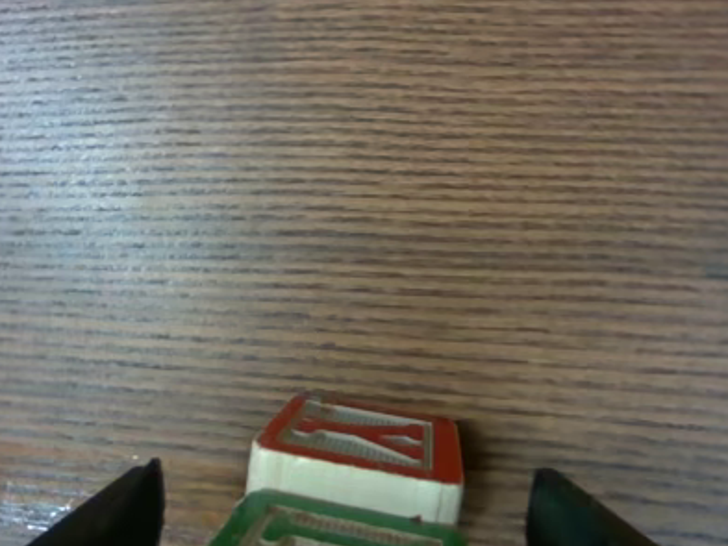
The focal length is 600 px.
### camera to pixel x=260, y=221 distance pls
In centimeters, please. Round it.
11 centimeters

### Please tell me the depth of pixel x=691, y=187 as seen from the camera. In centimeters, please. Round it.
10 centimeters

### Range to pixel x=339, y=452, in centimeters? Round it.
9 centimeters

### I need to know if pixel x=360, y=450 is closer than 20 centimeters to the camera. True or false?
true

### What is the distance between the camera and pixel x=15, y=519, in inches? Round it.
5 inches

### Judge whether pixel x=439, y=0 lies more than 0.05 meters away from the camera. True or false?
true

